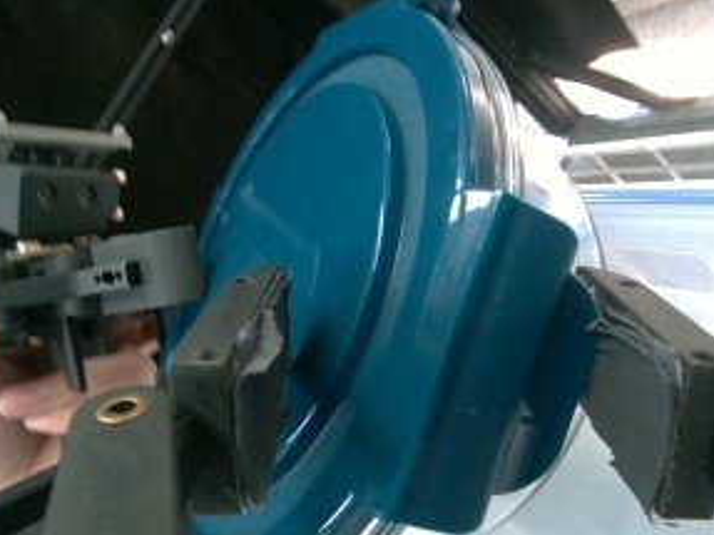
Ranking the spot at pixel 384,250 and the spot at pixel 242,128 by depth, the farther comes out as the spot at pixel 242,128.
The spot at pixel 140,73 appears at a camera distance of 107 cm.
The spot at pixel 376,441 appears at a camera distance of 9 cm.
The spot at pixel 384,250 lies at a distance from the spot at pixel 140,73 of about 113 cm.
